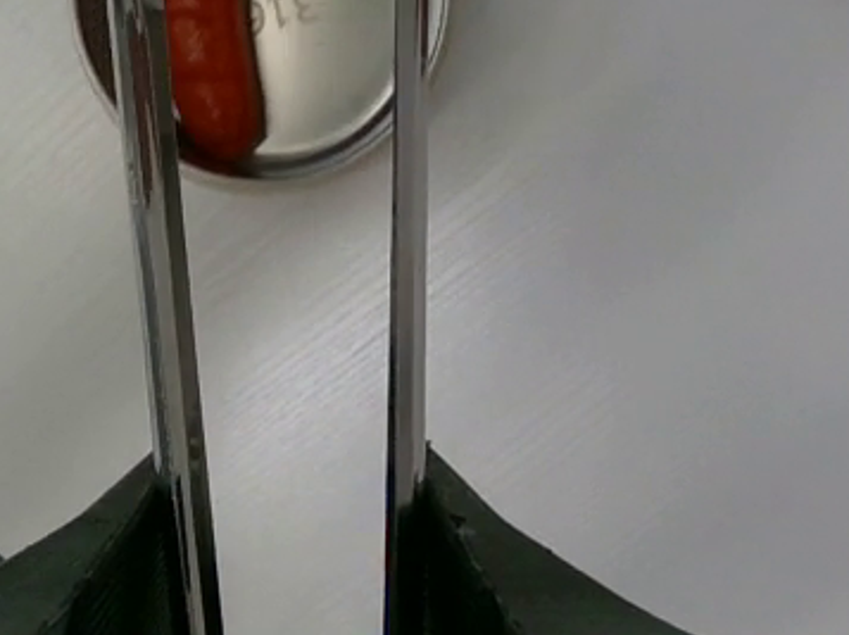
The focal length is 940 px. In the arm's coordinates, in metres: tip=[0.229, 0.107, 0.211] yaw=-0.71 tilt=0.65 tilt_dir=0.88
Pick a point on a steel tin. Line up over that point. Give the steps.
Steel tin: at (350, 17)
Going straight down, the gripper lands at: (301, 268)
Gap right in the picture ≈ 0.016 m
Gap up in the picture ≈ 0.087 m
Picture right, in the arm's axes = (cos(yaw), sin(yaw)) = (cos(-0.71), sin(-0.71)) = (0.758, -0.652)
Picture up, in the arm's axes = (-sin(yaw), cos(yaw)) = (0.652, 0.758)
Move = gap right × picture right + gap up × picture up = 0.016 × (0.758, -0.652) + 0.087 × (0.652, 0.758) = (0.069, 0.056) m
Target = tip + move = (0.229, 0.107) + (0.069, 0.056) = (0.298, 0.163) m
Length of the move = √(0.069² + 0.056²) = 0.089 m
Already lined up (within 0.02 m)? 0.089 ≥ 0.02, so no
